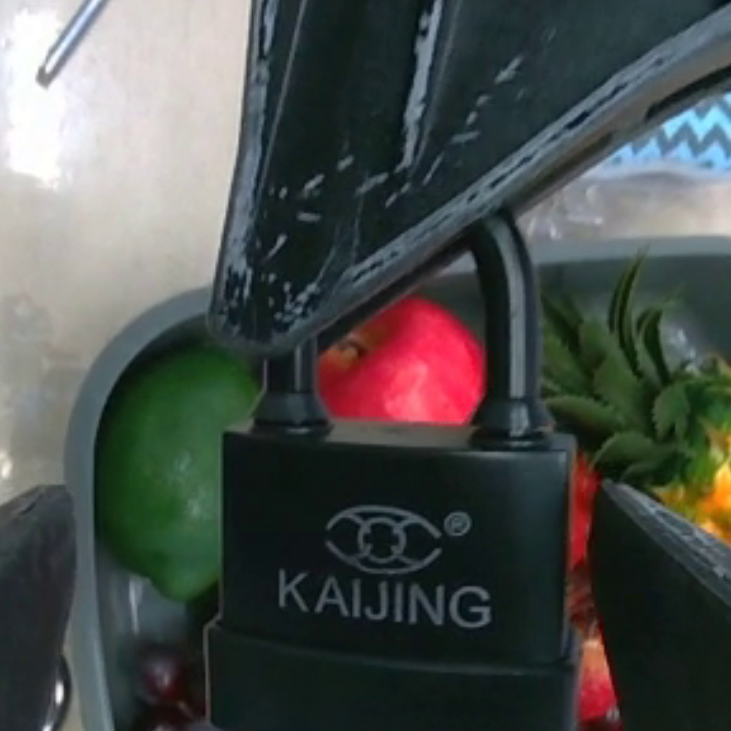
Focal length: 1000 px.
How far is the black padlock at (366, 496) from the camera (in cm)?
14.5
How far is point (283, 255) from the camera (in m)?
0.143
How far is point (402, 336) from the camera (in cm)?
35.4
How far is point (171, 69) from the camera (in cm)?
39.9
